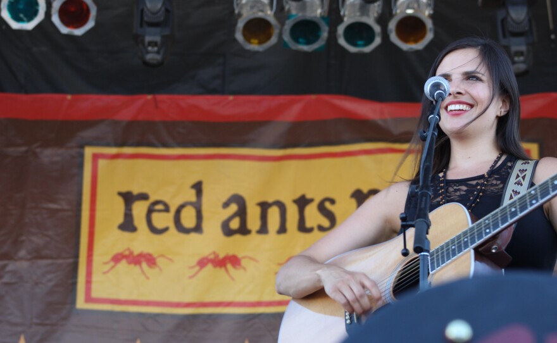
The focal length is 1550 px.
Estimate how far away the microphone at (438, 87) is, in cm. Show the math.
Opposite edges: (423, 88), (449, 88)
True span parallel to the image plane ≈ 7.3 cm
Span in pixels = 449 − 423 = 26 px
Depth = focal length × true span / span in pixels = 1550 × 7.3 / 26 = 435.2 cm
